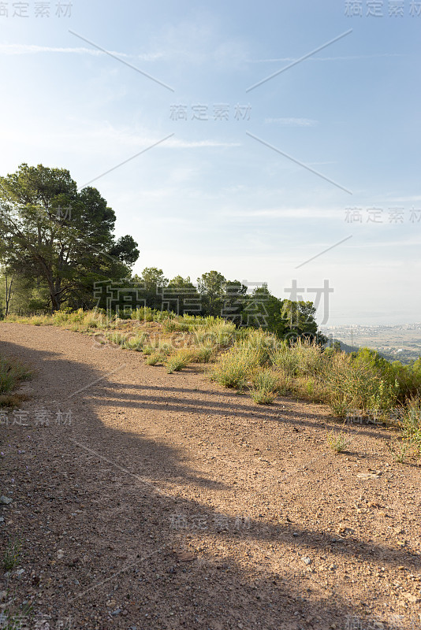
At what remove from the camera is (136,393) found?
24.0 ft

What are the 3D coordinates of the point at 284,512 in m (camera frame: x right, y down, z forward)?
(0.68, 1.83, 3.25)

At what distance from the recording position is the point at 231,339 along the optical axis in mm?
11828

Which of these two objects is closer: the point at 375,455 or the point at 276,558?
the point at 276,558

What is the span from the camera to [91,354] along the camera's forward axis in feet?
36.5

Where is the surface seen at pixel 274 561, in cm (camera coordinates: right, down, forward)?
(48, 183, 261)

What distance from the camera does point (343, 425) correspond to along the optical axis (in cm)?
568

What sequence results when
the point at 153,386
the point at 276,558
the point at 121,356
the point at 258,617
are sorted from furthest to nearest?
the point at 121,356
the point at 153,386
the point at 276,558
the point at 258,617

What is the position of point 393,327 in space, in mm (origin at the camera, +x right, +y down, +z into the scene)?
(13492, 903, 25984)

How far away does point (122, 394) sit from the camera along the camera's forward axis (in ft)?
23.5

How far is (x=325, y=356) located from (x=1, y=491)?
652 centimetres

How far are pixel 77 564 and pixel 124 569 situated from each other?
1.08 ft

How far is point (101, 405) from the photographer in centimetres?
649

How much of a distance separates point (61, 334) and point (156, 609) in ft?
47.7

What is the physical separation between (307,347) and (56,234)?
2613 cm

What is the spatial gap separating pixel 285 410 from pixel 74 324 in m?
13.8

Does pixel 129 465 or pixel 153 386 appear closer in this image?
pixel 129 465

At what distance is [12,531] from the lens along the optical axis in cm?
273

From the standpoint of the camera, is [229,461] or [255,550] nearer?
[255,550]

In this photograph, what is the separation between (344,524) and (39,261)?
1236 inches

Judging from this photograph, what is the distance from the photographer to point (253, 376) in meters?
7.71

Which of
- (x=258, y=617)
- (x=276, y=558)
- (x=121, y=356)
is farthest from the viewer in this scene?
(x=121, y=356)

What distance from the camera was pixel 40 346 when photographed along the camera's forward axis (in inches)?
476
